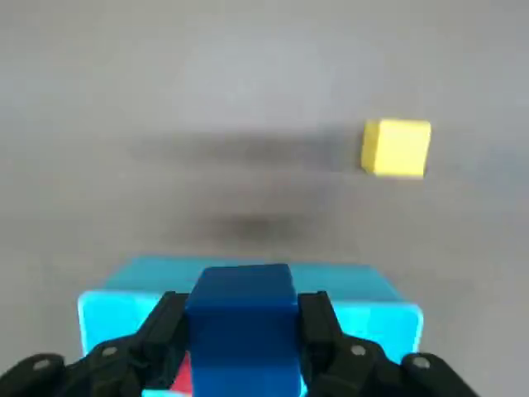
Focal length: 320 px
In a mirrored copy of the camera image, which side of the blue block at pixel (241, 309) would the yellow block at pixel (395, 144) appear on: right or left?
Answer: left
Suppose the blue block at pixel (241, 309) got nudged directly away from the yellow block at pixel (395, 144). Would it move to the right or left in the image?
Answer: left
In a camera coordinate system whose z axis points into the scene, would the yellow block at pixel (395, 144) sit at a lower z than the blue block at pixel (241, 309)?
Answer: no
